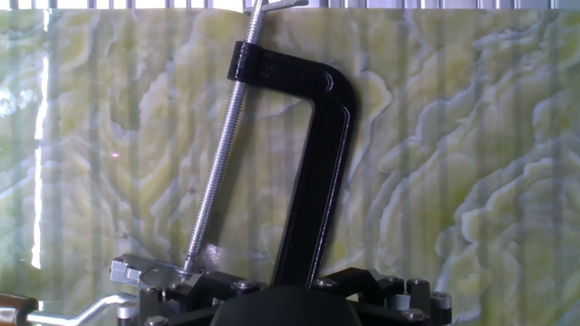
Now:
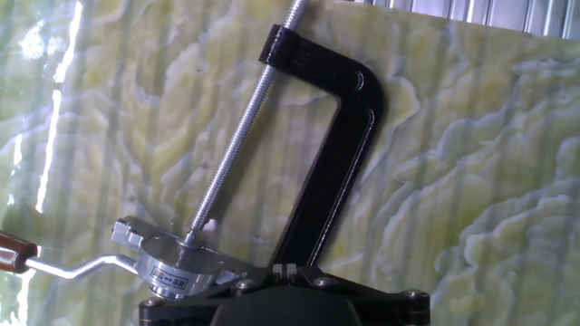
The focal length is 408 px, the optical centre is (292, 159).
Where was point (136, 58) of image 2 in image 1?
[108, 97]
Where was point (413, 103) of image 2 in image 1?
[385, 95]
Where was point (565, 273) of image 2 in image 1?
[564, 235]
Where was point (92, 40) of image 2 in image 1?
[62, 87]
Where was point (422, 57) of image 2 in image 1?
[385, 49]
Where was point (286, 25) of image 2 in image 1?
[248, 40]
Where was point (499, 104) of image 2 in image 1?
[467, 81]
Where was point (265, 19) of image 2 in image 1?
[228, 38]
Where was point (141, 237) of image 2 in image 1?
[139, 272]
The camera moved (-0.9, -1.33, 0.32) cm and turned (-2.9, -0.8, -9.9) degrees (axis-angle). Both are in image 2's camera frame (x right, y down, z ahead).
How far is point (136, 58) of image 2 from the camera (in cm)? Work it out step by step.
In image 1: (108, 97)
Lens distortion: small
Corrected for the turn = (108, 97) rotated by (2.9, 0.8, 9.9) degrees = (128, 46)
Shift in y = 46 - 58 = -12 px
Pixels from centre = 46 - 159 = -113 px
Depth = (focal length · move down - pixels from centre · move ahead) / shift = (408 · (-1.33) - (-113) · 0.32) / (-12) = (-542.64 - (-36.16)) / (-12) = -506.48 / (-12) = 42.2 cm
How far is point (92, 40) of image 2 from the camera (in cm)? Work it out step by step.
In image 1: (62, 87)
Lens distortion: small
Corrected for the turn = (62, 87) rotated by (2.9, 0.8, 9.9) degrees = (84, 28)
Shift in y = 28 - 40 = -12 px
Pixels from centre = 28 - 159 = -131 px
Depth = (focal length · move down - pixels from centre · move ahead) / shift = (408 · (-1.33) - (-131) · 0.32) / (-12) = (-542.64 - (-41.92)) / (-12) = -500.72 / (-12) = 41.7 cm
